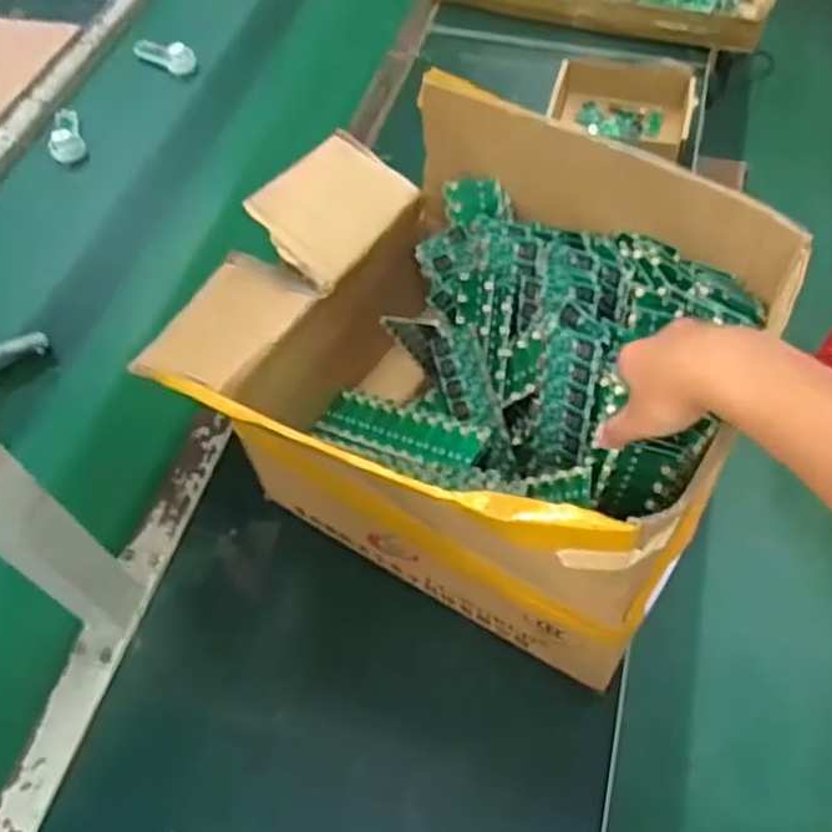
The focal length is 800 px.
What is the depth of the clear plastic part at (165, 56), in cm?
110.8
